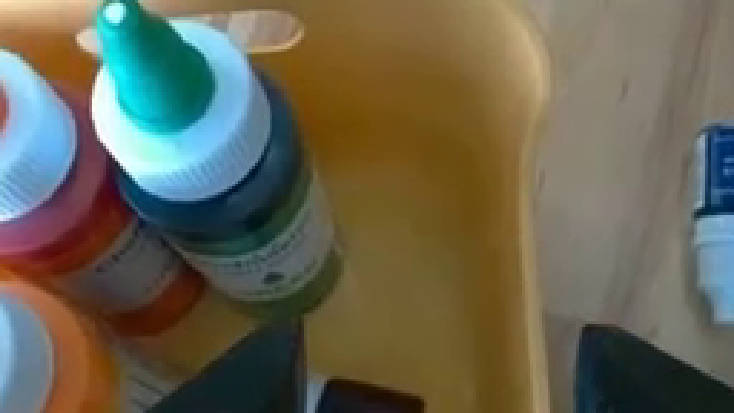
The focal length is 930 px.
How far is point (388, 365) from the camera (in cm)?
23.0
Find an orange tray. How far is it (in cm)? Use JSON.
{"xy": [414, 76], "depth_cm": 20.5}
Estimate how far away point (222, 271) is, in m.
0.19
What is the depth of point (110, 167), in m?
0.17
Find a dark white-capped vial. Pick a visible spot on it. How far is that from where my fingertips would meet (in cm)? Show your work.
Where the fingertips would meet: at (458, 371), depth ≈ 11.0 cm
Dark white-capped vial: at (732, 153), depth ≈ 22.4 cm
Forward = object depth - fingertip depth = 22.4 - 11.0 = 11.4 cm
Right of the fingertips ≈ 7.7 cm
Down from the fingertips ≈ -3.2 cm
Straight-line distance = √(forward² + right² + down²) = √(11.4² + 7.7² + (-3.2)²) = 14.1 cm
